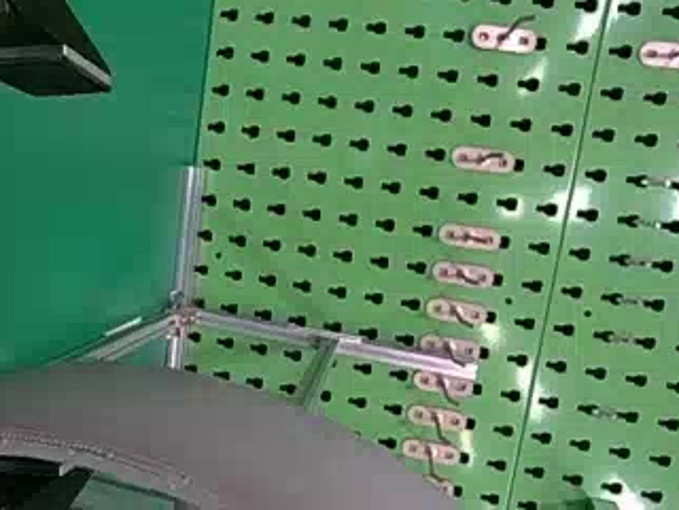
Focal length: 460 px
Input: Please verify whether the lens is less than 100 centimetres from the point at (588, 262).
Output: Yes.
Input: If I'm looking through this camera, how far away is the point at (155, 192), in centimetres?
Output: Its depth is about 54.9 centimetres.
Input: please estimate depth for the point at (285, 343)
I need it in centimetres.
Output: It's about 63.7 centimetres away.
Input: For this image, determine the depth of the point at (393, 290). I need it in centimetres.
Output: Looks like 61.5 centimetres.
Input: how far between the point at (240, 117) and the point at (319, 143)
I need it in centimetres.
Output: Looks like 11.3 centimetres.
